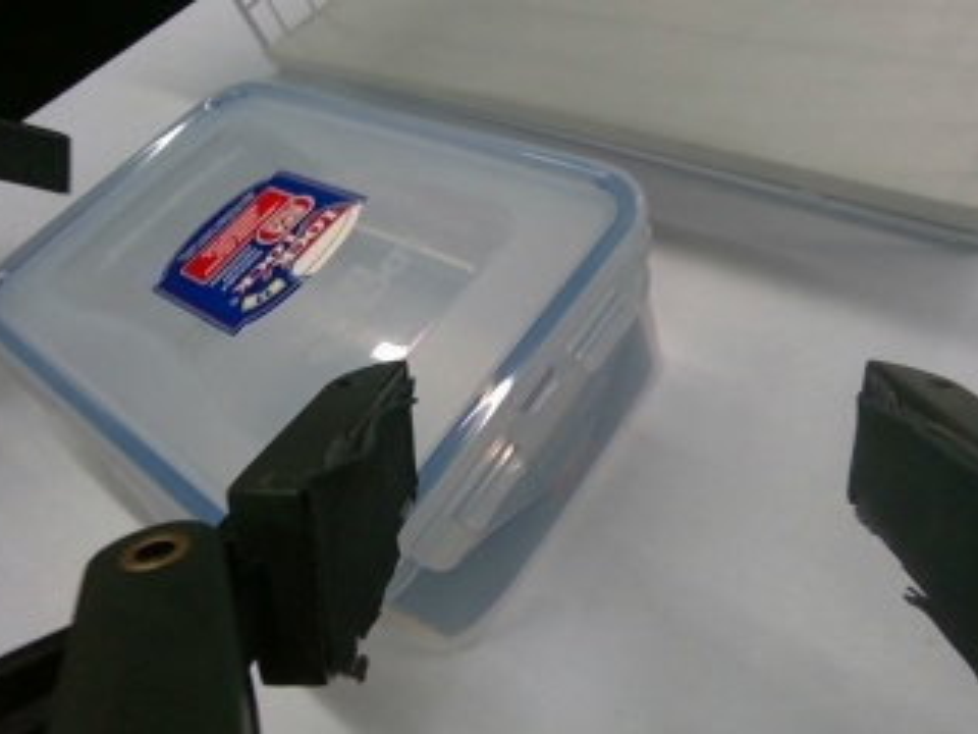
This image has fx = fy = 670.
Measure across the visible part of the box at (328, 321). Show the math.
Actual size ≈ 19.6 cm
Edges: (66, 211), (607, 438)
Size in pixels = √((607 − 66)² + (438 − 211)²) = 587 px
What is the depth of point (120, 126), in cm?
40.4
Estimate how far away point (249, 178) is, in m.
0.206
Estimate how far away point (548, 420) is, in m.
0.152
